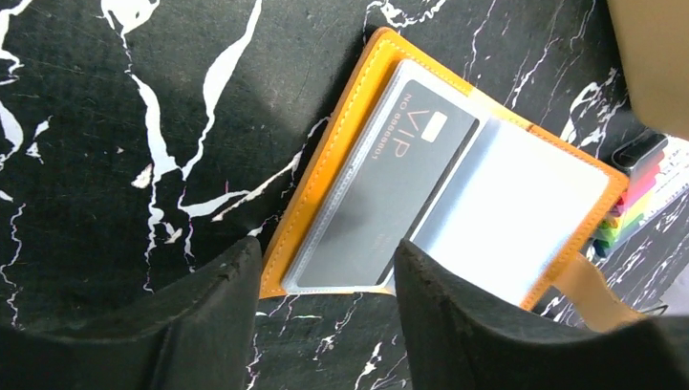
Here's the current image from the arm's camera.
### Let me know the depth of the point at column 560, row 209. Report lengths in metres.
0.193

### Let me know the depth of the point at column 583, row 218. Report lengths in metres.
0.198

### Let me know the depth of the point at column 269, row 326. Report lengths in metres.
0.177

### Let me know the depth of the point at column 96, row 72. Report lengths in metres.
0.096

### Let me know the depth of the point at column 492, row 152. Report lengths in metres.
0.172

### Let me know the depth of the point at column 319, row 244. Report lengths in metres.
0.152

